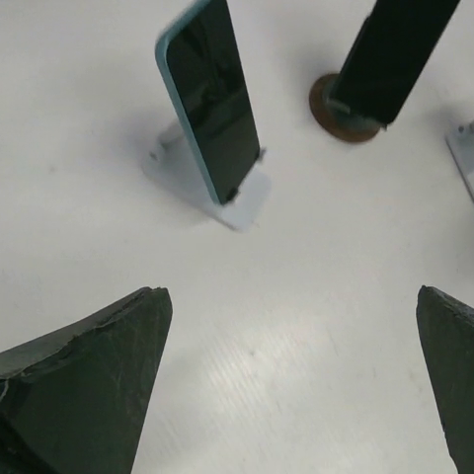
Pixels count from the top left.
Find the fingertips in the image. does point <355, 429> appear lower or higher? lower
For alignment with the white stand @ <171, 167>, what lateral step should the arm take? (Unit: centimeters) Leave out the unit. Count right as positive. -11.2
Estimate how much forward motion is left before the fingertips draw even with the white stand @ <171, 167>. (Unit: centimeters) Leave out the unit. 22.0
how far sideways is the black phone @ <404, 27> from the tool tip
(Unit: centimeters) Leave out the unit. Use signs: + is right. 10.3
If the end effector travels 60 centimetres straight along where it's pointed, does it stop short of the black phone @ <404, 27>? nope
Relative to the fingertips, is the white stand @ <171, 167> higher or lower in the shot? higher
